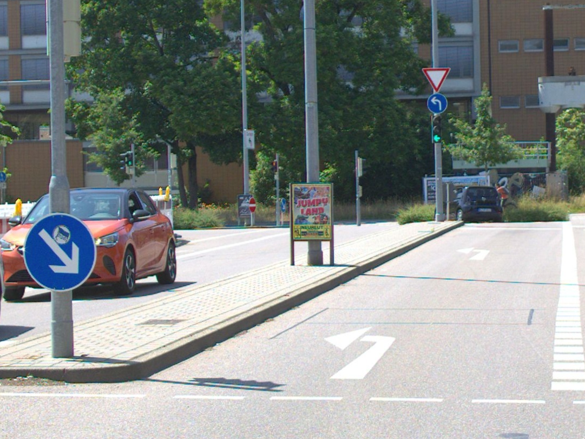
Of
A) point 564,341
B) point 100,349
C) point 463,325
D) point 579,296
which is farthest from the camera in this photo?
point 579,296

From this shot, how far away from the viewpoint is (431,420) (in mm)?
11759

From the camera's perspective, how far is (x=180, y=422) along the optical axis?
1171 cm

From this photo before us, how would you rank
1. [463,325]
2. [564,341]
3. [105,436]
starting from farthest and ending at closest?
[463,325]
[564,341]
[105,436]

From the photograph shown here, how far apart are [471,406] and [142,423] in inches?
87.2

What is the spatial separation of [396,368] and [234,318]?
3802 mm

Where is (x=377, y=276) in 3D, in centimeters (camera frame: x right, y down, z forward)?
(126, 84, 2749)

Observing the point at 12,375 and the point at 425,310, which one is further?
the point at 425,310

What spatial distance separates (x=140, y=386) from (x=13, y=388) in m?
0.92

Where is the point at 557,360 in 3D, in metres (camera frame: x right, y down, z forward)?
(2.20, 1.17, 15.35)

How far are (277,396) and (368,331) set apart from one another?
17.7ft

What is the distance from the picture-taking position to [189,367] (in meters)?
14.9

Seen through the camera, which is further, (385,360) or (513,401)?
(385,360)

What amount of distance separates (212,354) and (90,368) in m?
2.21

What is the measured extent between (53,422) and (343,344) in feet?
17.8

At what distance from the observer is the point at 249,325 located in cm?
1770

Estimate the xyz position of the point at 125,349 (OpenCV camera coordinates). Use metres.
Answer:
(-1.35, 1.05, 15.13)

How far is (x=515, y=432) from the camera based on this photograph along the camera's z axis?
1111 centimetres

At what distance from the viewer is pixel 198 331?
16868mm

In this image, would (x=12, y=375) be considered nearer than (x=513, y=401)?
No

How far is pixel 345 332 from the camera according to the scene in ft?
59.2

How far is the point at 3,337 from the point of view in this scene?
18099mm

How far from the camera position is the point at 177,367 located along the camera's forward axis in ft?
47.7
